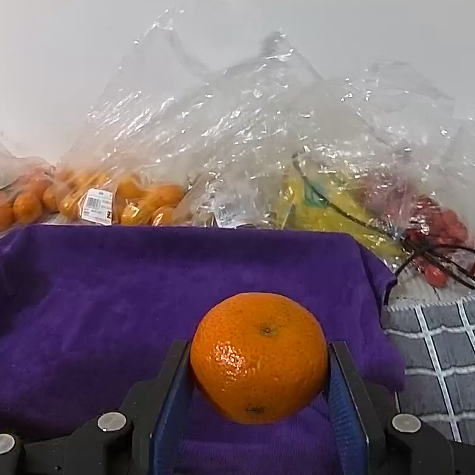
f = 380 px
With the mandarin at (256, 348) as the reference, the purple towel at (79, 312) lies to the left in the picture.
In terms of distance from the viewer, the purple towel at (79, 312) is, compared with the mandarin, farther.
